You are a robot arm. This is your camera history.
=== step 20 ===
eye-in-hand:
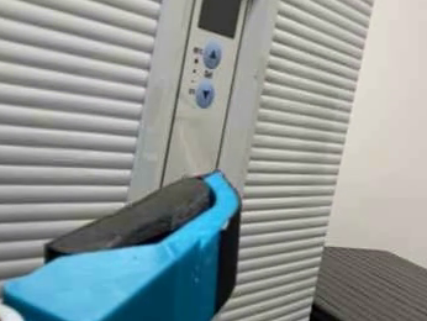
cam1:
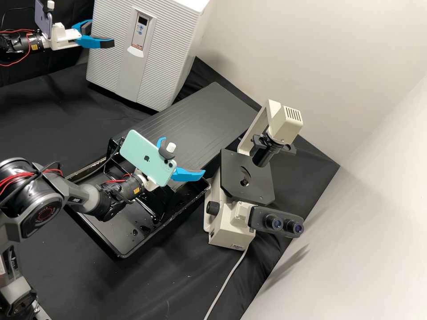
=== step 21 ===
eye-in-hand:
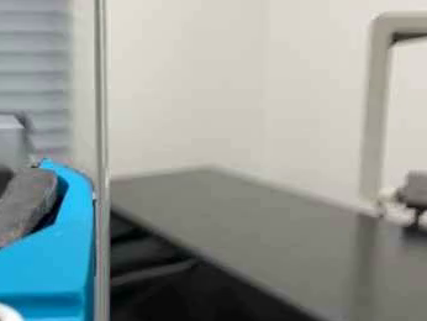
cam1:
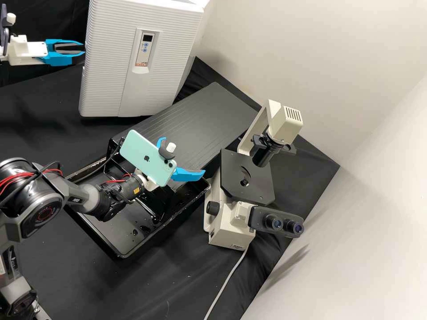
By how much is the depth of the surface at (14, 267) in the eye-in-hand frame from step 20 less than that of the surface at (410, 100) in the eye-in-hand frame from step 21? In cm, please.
62.0 centimetres
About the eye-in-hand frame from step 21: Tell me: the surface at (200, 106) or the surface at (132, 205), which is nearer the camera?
The surface at (132, 205)
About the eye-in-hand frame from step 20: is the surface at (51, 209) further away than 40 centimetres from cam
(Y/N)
N
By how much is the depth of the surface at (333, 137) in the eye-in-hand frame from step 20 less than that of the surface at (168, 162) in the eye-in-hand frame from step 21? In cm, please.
55.0 centimetres
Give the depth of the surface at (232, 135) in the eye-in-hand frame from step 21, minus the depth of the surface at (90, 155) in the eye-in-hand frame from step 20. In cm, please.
76.6 centimetres
